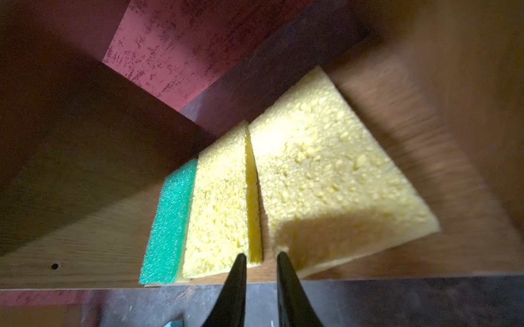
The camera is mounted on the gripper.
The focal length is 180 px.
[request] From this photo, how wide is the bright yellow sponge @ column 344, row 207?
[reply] about 7.5 centimeters
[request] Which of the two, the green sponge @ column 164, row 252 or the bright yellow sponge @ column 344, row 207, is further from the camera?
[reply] the green sponge
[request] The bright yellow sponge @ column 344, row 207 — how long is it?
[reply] about 12.2 centimeters
